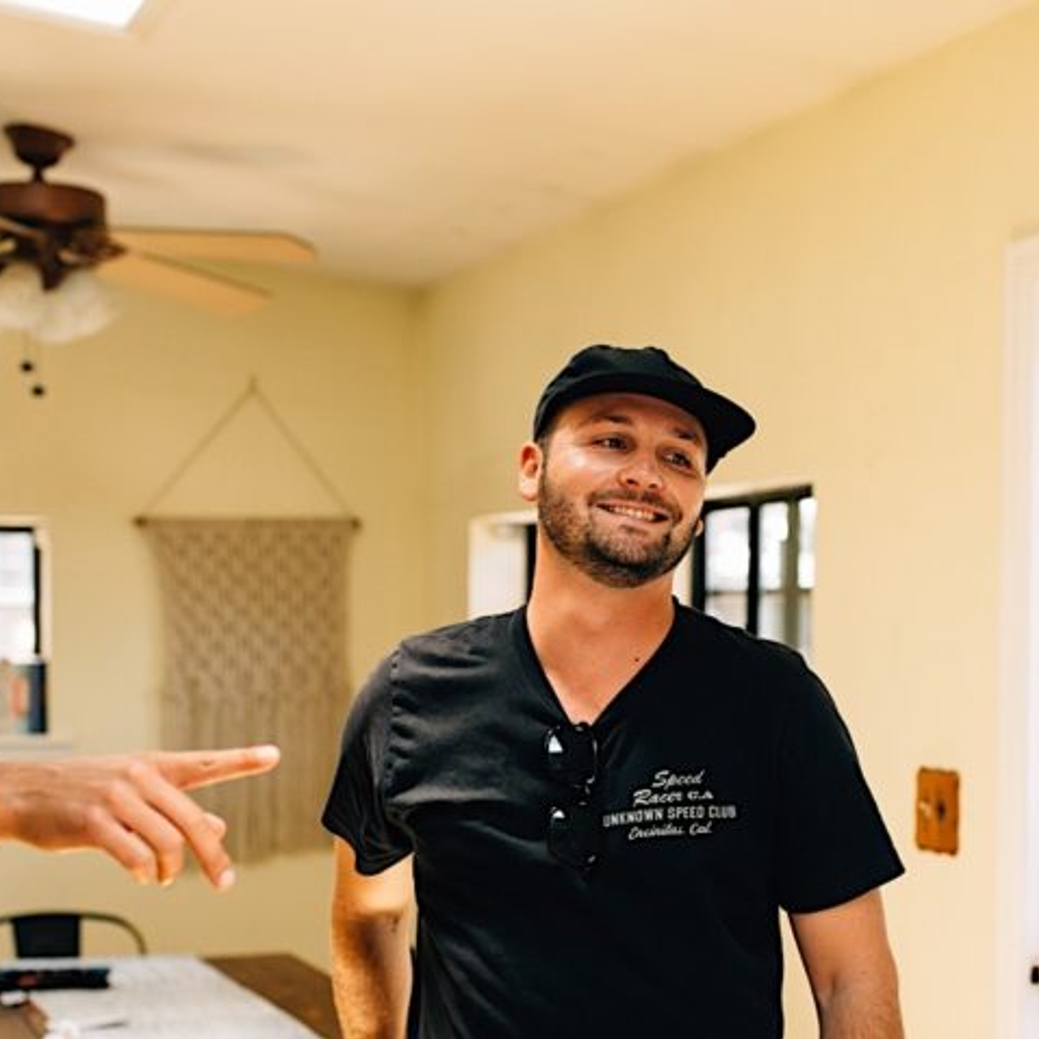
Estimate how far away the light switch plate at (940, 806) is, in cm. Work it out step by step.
Opposite edges: (937, 767), (937, 855)
Physical span ≈ 15.5 cm
Span in the image = 855 - 767 = 88 px
Focal length ≈ 1990 px
Distance = focal length · physical span / span in the image = 1990 · 15.5 / 88 = 350.5 cm
